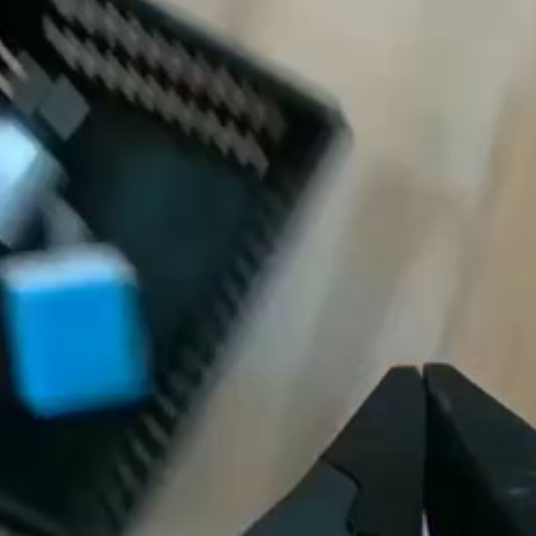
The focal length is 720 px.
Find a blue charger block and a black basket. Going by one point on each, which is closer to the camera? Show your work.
Blue charger block: pixel (70, 285), depth ≈ 19.0 cm
Black basket: pixel (194, 156), depth ≈ 23.9 cm
Comparison: 19.0 < 23.9
Closer: blue charger block
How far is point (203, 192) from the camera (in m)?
0.238
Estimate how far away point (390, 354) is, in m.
0.245
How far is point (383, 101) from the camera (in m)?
0.259
